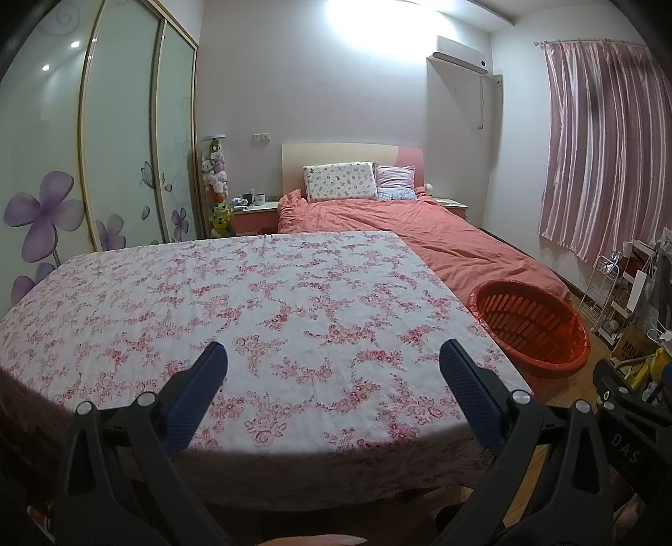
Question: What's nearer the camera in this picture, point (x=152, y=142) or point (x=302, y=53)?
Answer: That would be point (x=152, y=142).

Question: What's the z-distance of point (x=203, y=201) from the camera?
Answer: Roughly 223 cm from the viewpoint.

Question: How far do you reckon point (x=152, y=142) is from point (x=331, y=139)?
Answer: About 164 cm, straight-line.

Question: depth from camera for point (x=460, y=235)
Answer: About 152 cm from the camera.

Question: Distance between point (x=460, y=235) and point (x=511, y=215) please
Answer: Estimated: 169 cm.

